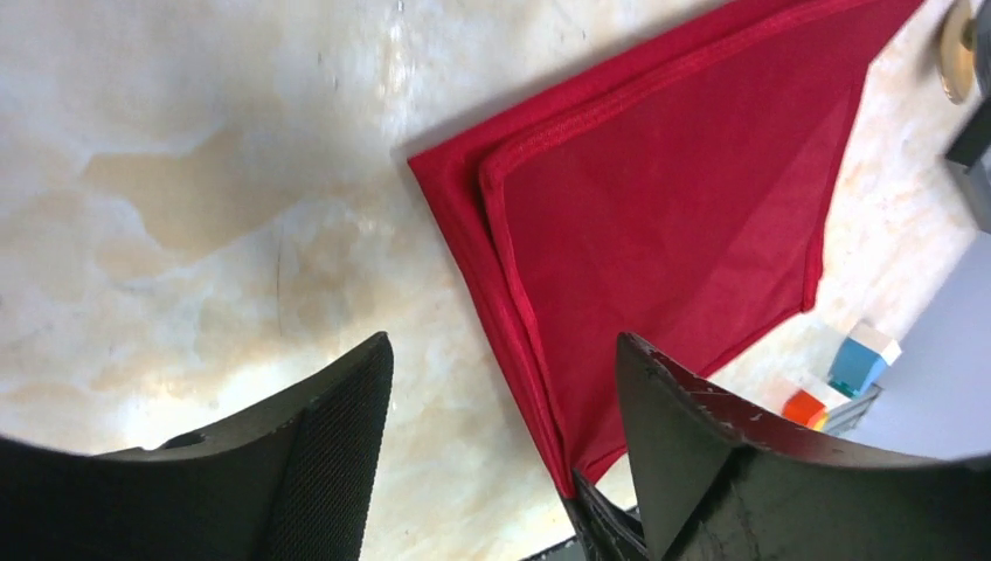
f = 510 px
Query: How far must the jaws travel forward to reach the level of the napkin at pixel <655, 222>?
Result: 8 centimeters forward.
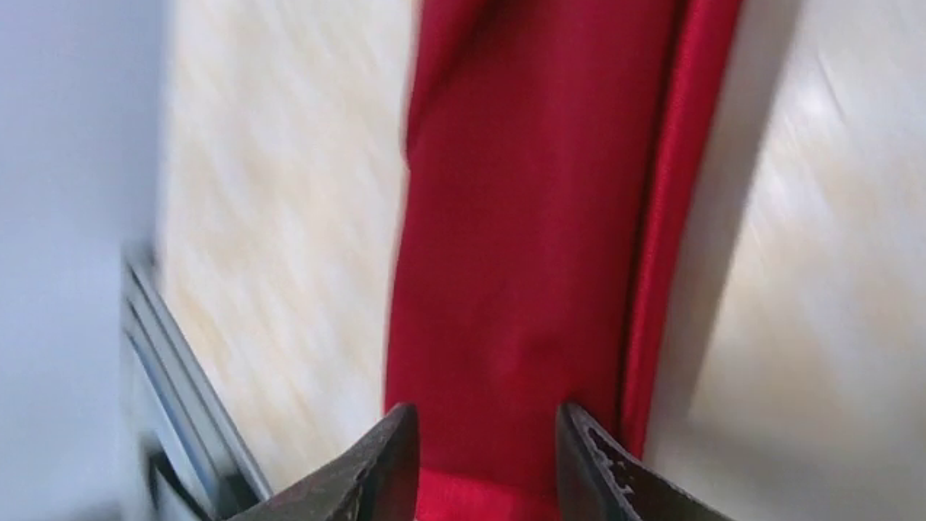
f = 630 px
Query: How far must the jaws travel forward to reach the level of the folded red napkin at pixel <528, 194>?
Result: 4 centimeters forward.
